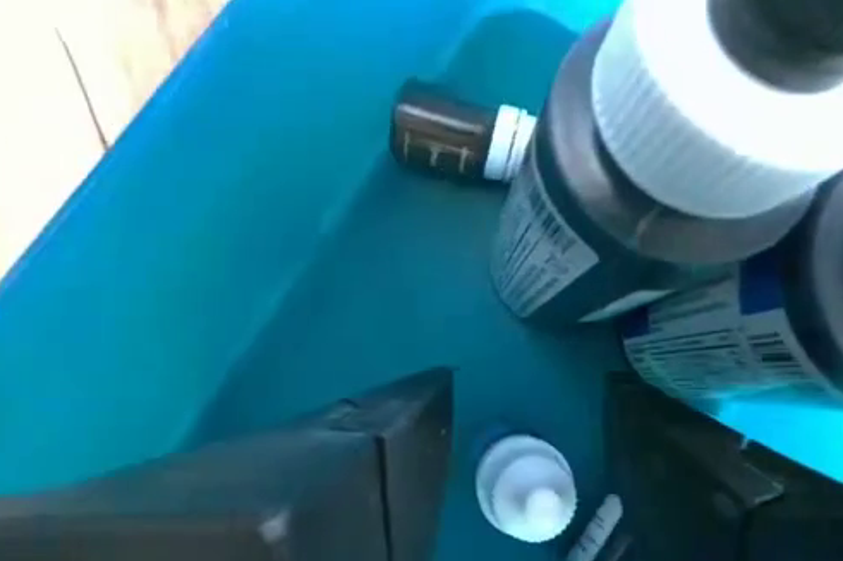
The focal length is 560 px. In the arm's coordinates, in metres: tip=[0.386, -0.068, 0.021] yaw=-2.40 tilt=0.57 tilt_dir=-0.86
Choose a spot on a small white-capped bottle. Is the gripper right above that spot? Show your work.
Small white-capped bottle: pixel (524, 488)
Going straight down, the gripper lands at: (524, 395)
Gap right in the picture: about -0.003 m
Gap up in the picture: about -0.017 m
Picture right, in the arm's axes = (cos(yaw), sin(yaw)) = (cos(-2.40), sin(-2.40)) = (-0.737, -0.675)
Picture up, in the arm's axes = (-sin(yaw), cos(yaw)) = (0.675, -0.737)
Move = gap right * picture right + gap up * picture up = -0.003 * (-0.737, -0.675) + (-0.017) * (0.675, -0.737) = (-0.009, 0.015) m
Target = tip + move = (0.386, -0.068) + (-0.009, 0.015) = (0.377, -0.053) m
Distance to move = sqrt((-0.009)^2 + 0.015^2) = 0.017 m
Lined up (within 0.02 m)? 0.017 < 0.02, so yes
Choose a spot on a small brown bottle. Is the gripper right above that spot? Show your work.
Small brown bottle: pixel (455, 138)
Going straight down, the gripper lands at: (524, 395)
Gap right in the picture: about -0.017 m
Gap up in the picture: about 0.057 m
Picture right, in the arm's axes = (cos(yaw), sin(yaw)) = (cos(-2.40), sin(-2.40)) = (-0.737, -0.675)
Picture up, in the arm's axes = (-sin(yaw), cos(yaw)) = (0.675, -0.737)
Move = gap right * picture right + gap up * picture up = -0.017 * (-0.737, -0.675) + 0.057 * (0.675, -0.737) = (0.051, -0.031) m
Target = tip + move = (0.386, -0.068) + (0.051, -0.031) = (0.437, -0.099) m
Distance to move = sqrt(0.051^2 + (-0.031)^2) = 0.060 m
Lined up (within 0.02 m)? 0.060 >= 0.02, so no
